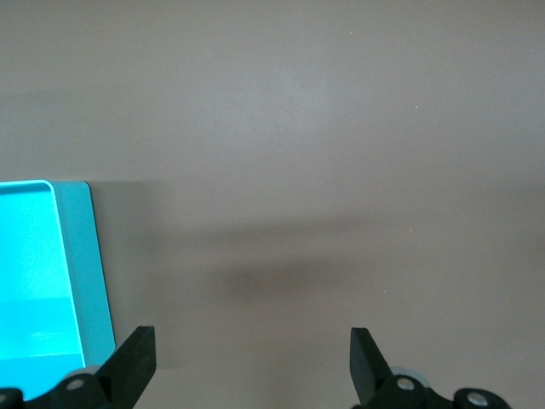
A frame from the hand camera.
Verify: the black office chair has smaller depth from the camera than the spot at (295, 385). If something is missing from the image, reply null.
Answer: null
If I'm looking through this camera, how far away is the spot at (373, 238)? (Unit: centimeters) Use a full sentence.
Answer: The camera's distance to the spot at (373, 238) comes out to 54.9 cm.
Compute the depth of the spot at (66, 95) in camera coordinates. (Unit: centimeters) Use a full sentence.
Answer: Relative to the camera, the spot at (66, 95) sits at a depth of 51.3 cm.
